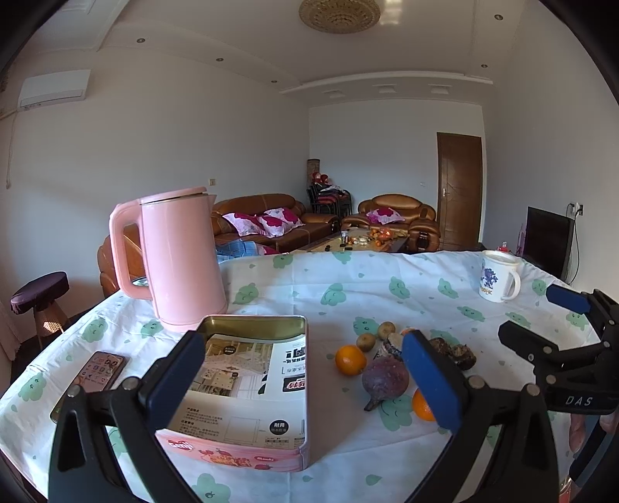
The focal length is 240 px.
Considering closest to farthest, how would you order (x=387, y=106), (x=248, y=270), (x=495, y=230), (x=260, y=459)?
(x=260, y=459) < (x=248, y=270) < (x=495, y=230) < (x=387, y=106)

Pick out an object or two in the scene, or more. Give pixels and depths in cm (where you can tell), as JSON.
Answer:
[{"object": "phone", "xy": [97, 373]}, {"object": "tall pink kettle", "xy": [177, 259], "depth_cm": 32.8}, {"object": "purple round fruit", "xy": [385, 379], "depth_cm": 20.3}, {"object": "pink open tin", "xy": [248, 390], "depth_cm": 23.8}]

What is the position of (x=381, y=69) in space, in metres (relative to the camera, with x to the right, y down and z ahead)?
(1.204, -2.994, 2.546)

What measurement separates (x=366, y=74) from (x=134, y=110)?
10.818 ft

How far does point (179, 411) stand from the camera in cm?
19.6

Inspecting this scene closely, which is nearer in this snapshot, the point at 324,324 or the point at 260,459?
the point at 260,459

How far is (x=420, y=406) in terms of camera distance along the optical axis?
0.18 metres

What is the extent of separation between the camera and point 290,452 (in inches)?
5.14

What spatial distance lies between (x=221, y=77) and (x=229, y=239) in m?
2.40

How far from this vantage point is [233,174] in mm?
3007

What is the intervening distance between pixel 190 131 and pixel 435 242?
3525mm

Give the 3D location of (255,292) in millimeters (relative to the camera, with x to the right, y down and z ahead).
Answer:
(-96, 57, 469)

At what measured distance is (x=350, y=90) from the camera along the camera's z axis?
329.7cm

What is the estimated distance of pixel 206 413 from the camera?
0.656ft

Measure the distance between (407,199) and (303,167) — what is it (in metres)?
2.10

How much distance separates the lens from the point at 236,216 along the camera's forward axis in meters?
2.55

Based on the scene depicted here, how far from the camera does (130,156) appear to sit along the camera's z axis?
1.72m

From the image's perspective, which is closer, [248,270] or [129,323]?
[129,323]
